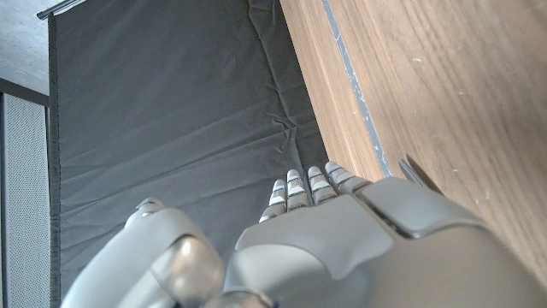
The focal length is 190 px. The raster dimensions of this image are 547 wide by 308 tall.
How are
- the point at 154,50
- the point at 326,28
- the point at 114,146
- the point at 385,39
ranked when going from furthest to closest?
the point at 154,50 > the point at 114,146 > the point at 326,28 > the point at 385,39

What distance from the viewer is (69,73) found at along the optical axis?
70.4cm

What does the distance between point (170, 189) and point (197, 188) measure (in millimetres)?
83

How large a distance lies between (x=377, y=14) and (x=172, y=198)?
22.89 inches

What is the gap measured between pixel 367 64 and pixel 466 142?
0.130 meters

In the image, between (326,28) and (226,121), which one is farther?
(226,121)

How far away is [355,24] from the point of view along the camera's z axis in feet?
0.734

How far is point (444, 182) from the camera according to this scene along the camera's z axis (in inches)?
6.22

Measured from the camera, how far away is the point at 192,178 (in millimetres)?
552

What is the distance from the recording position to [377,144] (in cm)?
24.6

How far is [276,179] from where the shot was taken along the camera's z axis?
0.515 m

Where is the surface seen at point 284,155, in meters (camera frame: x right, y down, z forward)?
(0.041, -0.010, 0.523)

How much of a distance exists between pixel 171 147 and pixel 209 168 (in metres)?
0.144

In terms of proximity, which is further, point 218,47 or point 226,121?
point 218,47

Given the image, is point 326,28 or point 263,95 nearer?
point 326,28

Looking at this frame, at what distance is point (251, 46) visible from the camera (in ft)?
1.976

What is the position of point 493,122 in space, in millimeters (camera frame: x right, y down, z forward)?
(131, -20, 111)

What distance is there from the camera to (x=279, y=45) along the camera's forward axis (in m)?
0.588

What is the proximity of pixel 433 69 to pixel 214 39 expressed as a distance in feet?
2.138

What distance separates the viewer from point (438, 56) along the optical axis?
0.134 metres

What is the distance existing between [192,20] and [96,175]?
22.45 inches

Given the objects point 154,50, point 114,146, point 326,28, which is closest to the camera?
point 326,28

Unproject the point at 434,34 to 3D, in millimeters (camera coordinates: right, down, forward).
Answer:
(115, -79, 132)
